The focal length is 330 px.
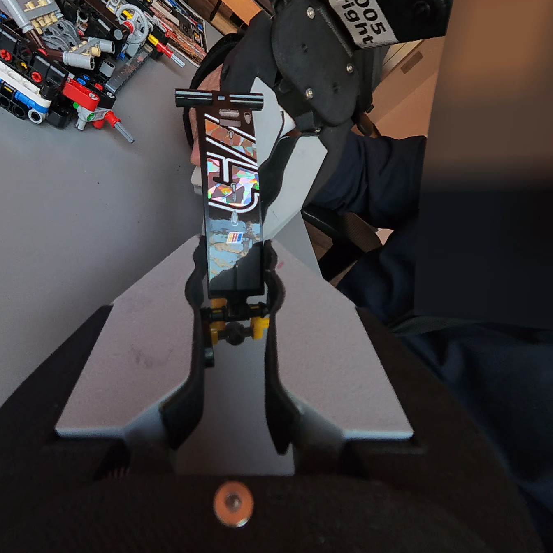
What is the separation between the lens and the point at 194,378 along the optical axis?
72 millimetres

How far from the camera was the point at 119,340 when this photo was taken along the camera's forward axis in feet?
0.26

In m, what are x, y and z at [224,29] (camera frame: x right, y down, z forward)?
(-0.098, -0.450, 0.592)

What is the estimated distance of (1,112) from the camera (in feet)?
0.54

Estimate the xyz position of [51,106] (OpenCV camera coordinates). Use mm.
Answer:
(-132, -99, 177)

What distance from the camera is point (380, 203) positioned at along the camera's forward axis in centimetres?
49.8

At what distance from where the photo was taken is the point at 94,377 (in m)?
0.07

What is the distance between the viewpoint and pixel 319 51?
7.58 inches

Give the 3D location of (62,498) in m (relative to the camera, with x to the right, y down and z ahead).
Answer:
(-0.033, 0.034, 0.047)

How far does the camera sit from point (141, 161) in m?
0.23

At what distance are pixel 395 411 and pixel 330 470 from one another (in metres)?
0.02

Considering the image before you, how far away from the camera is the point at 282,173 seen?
7.36 inches

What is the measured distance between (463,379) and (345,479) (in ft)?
0.99

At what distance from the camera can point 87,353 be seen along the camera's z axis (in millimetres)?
75
